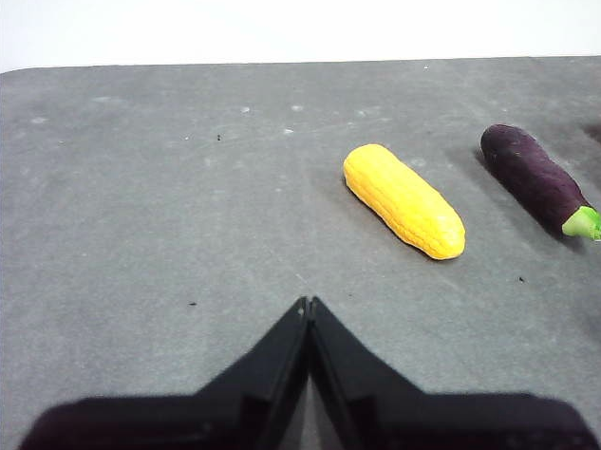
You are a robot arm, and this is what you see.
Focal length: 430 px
[request] Can you tell how far the yellow corn cob at 404,200 is from the camera in centimetres?
[reply] about 31.4 cm
[request] What depth would a depth sensor at the camera report for the dark purple eggplant at 536,177 in centimetres?
[reply] about 34.5 cm
[request] Need depth of the spot at 236,347 from the camera. (Unit: centimetres)
[reply] about 24.4 cm
[request] Estimate the distance from the camera to the spot at 335,272. (Unit: centimetres)
[reply] about 29.5 cm
[request] Which of the spot at 254,343 and the spot at 65,234 is at the front, depth-wise?
[reply] the spot at 254,343
[request] How long would a straight line from the dark purple eggplant at 536,177 to the spot at 168,197 be in centimetres?
[reply] about 30.3 cm
[request] What's the distance from my viewpoint to the spot at 372,260 in centimetres?
[reply] about 30.6 cm
[request] The spot at 85,82 and the spot at 168,197: which one is nearer to the camera?
[reply] the spot at 168,197
